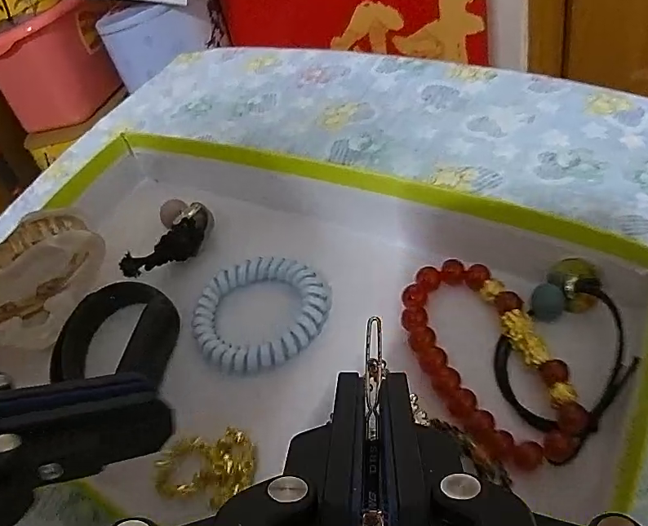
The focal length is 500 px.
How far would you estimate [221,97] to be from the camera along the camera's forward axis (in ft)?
1.110

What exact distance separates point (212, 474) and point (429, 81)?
25.4 centimetres

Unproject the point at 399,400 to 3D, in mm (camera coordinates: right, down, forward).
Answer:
(16, 30, 104)

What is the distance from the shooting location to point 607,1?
0.665 m

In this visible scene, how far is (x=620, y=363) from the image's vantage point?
5.59 inches

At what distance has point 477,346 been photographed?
0.170 m

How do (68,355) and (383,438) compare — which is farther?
(68,355)

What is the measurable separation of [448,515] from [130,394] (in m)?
0.093

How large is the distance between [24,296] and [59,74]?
0.661 m

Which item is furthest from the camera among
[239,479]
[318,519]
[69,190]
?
[69,190]

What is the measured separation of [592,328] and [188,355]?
15.5cm

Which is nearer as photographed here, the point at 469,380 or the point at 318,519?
the point at 318,519

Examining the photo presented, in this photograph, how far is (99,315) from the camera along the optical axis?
212 millimetres

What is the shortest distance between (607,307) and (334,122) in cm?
18.4

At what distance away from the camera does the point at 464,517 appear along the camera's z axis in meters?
0.068

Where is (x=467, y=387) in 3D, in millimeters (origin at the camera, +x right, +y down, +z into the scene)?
(48, 42, 161)

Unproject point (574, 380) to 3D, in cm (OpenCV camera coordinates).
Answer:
(8.4, 4.0, 15.2)

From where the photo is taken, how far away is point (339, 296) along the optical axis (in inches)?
7.80

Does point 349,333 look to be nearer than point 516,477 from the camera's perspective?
No

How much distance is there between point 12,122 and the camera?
0.778 meters

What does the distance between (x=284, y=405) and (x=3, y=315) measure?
0.143 meters

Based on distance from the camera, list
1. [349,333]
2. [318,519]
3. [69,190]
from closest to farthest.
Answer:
[318,519]
[349,333]
[69,190]

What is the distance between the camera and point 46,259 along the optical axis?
0.662 feet
